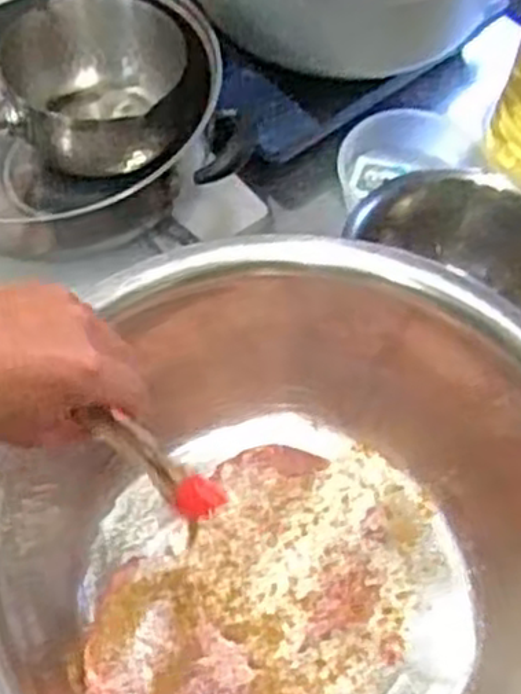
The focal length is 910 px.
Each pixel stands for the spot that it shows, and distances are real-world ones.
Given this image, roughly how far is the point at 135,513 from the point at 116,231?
232mm

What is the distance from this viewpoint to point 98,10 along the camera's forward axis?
2.805 ft

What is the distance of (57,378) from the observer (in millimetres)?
445

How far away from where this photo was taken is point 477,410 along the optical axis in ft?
2.238

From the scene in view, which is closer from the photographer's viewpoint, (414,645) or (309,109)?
(414,645)

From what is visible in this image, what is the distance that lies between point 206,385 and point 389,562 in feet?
0.672

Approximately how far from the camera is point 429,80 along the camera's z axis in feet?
3.363

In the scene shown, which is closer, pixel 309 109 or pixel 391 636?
pixel 391 636

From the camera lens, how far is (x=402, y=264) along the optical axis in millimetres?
670

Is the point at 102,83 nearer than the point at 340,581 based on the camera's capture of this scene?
No

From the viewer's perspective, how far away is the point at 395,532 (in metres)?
0.703

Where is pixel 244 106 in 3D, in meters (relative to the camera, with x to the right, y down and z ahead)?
(-0.017, -0.201, 0.837)

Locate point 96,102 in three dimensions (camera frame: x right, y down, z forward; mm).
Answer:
(-155, -223, 899)

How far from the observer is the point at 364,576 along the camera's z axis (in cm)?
63.8

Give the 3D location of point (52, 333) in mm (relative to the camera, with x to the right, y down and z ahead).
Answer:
(-101, -6, 445)

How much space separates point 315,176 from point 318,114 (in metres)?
0.053

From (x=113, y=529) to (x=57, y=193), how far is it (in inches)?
12.68

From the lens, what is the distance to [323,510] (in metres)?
0.649

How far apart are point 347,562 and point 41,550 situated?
0.247m

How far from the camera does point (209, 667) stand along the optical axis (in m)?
0.586

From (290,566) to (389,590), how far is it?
0.307 ft
